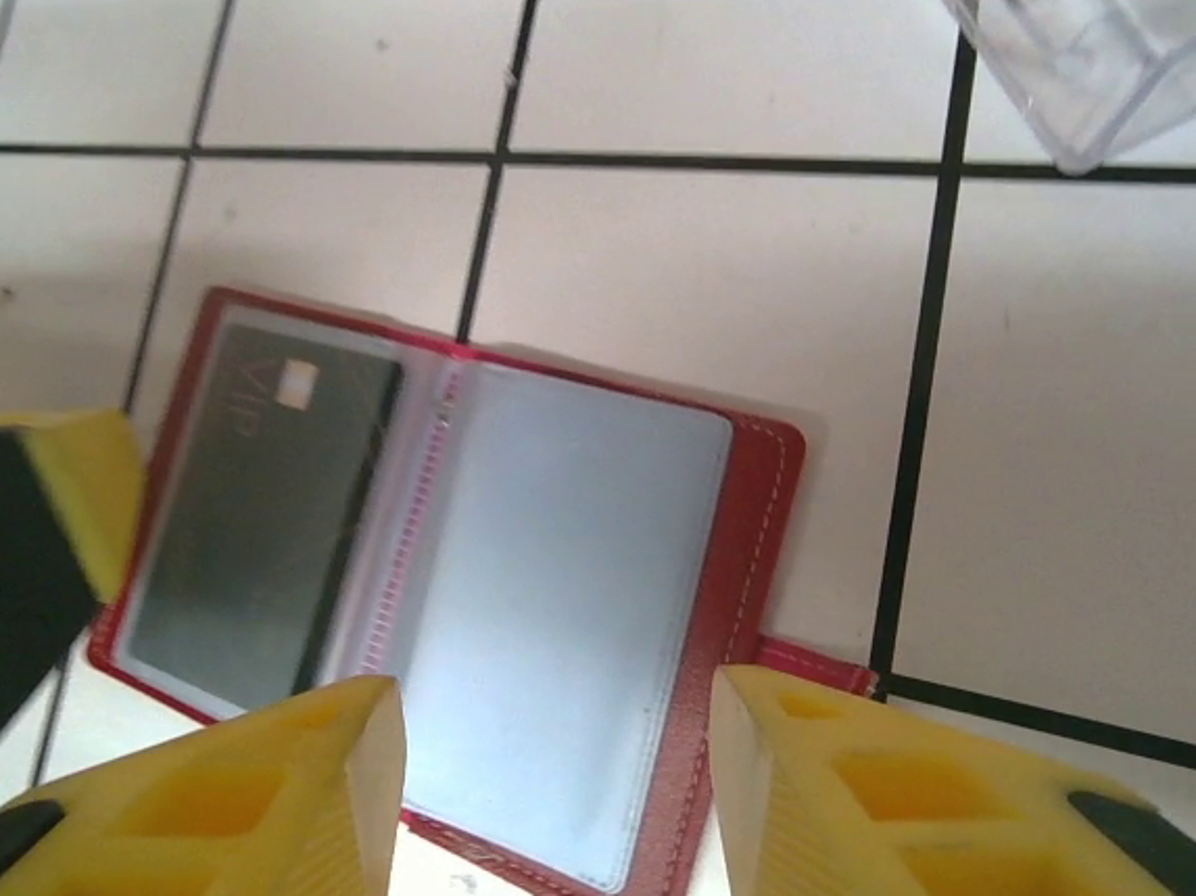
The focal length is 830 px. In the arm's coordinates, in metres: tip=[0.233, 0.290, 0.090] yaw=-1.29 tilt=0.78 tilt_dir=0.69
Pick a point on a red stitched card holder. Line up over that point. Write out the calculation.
Red stitched card holder: at (543, 544)
Going straight down, the gripper lands at: (692, 670)
Offset right in the picture ≈ -0.030 m
Offset up in the picture ≈ 0.025 m
Picture right, in the arm's axes = (cos(yaw), sin(yaw)) = (cos(-1.29), sin(-1.29)) = (0.277, -0.961)
Picture up, in the arm's axes = (-sin(yaw), cos(yaw)) = (0.961, 0.277)
Move = offset right * picture right + offset up * picture up = -0.030 * (0.277, -0.961) + 0.025 * (0.961, 0.277) = (0.016, 0.036) m
Goal = tip + move = (0.233, 0.290) + (0.016, 0.036) = (0.249, 0.326) m
Length of the move = sqrt(0.016^2 + 0.036^2) = 0.039 m
Lined up before moving (within 0.02 m)? 0.039 >= 0.02, so no
